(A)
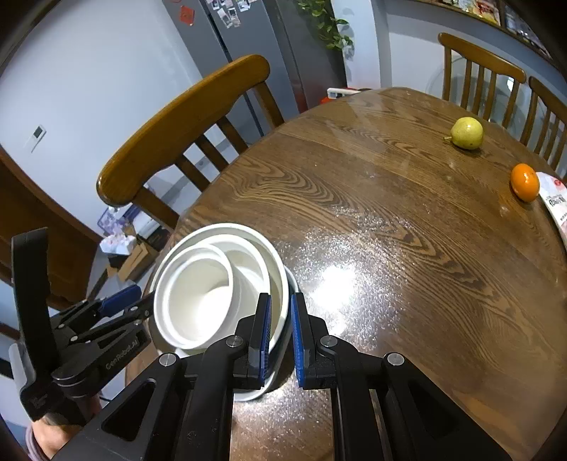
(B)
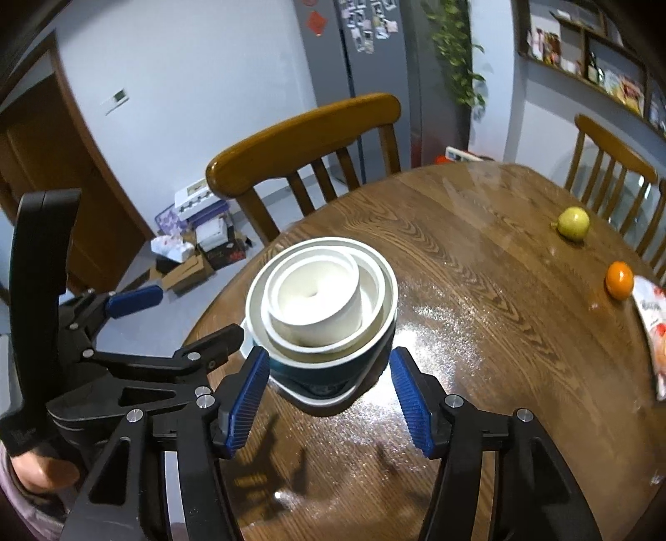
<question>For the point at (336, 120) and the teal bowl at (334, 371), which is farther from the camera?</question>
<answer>the point at (336, 120)</answer>
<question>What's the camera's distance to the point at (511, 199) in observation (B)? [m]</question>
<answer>0.372m</answer>
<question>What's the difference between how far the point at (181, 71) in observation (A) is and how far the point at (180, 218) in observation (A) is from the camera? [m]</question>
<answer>0.763m</answer>
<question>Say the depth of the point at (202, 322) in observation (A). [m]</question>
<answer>0.167m</answer>
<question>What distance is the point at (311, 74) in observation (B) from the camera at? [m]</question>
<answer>1.260m</answer>
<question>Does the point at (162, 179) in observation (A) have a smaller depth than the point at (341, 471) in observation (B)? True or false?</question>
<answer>false</answer>
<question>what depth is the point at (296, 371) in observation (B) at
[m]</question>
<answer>0.200m</answer>
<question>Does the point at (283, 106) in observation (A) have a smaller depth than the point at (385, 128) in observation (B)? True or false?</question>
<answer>false</answer>
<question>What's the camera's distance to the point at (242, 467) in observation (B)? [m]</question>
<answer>0.204m</answer>
